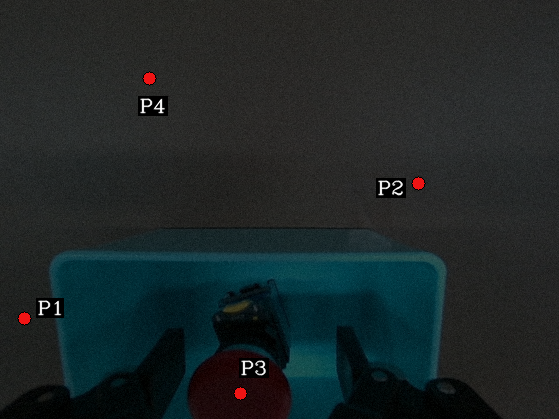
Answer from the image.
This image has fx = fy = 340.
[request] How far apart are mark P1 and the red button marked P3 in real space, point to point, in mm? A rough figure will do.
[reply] About 170 millimetres
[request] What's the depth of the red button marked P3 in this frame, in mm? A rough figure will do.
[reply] About 123 millimetres
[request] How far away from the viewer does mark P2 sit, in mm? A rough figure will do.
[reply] About 191 millimetres
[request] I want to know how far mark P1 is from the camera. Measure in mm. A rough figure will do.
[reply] About 209 millimetres
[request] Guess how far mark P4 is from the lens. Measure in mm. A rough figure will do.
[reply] About 183 millimetres
